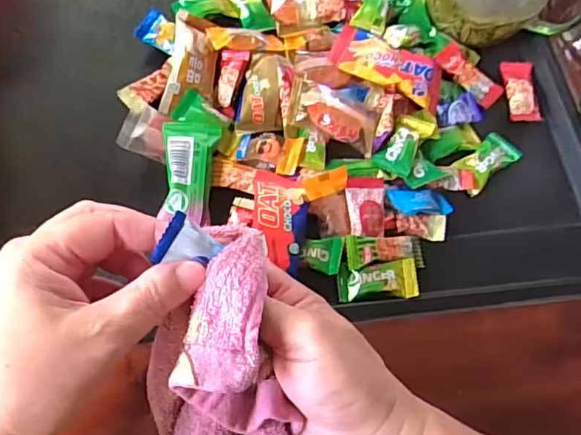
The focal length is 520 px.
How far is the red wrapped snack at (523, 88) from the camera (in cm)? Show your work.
Endpoints: (514, 61), (525, 122)
Real span ≈ 4.8 cm
Span in pixels = √((525 - 514)² + (122 - 61)²) = 62 px
Depth = focal length × real span / span in pixels = 520 × 4.8 / 62 = 40.3 cm
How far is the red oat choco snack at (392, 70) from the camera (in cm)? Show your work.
Endpoints: (335, 40), (439, 90)
Real span ≈ 8.6 cm
Span in pixels = √((439 - 335)² + (90 - 40)²) = 115 px
Depth = focal length × real span / span in pixels = 520 × 8.6 / 115 = 38.9 cm
